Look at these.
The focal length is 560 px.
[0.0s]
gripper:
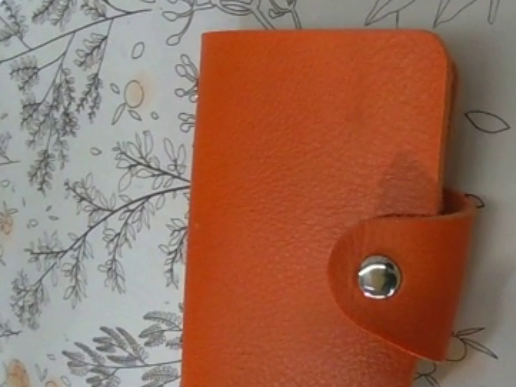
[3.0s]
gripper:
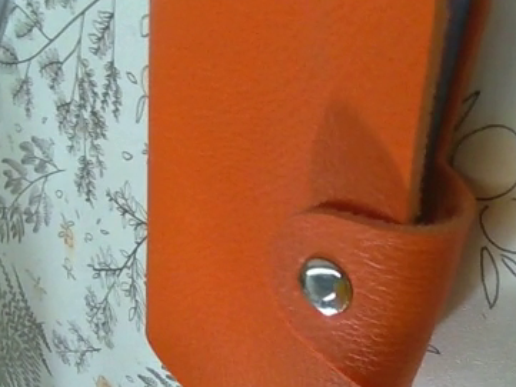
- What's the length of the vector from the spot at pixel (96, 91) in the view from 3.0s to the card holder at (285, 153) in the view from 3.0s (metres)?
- About 0.100 meters, straight-line.
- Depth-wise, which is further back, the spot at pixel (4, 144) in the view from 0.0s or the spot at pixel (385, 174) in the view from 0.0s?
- I'd go with the spot at pixel (4, 144) in the view from 0.0s.
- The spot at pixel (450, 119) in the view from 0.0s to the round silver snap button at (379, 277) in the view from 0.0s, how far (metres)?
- Roughly 0.041 meters.
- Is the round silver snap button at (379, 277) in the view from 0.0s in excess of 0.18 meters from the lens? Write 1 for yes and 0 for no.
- 0
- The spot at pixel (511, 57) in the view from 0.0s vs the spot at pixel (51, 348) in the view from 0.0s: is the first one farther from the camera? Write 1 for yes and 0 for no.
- 0
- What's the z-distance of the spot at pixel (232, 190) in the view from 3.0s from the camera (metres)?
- Roughly 0.104 meters from the viewpoint.
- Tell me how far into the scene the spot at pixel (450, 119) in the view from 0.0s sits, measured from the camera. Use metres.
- 0.126 meters from the camera.
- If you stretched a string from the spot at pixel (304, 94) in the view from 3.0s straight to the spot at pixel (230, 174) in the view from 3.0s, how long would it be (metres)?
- 0.025 meters or so.
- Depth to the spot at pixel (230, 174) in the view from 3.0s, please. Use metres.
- The depth is 0.103 meters.
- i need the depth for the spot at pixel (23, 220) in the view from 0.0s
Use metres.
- 0.234 meters from the camera.
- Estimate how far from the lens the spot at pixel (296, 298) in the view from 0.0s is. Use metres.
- 0.131 meters.
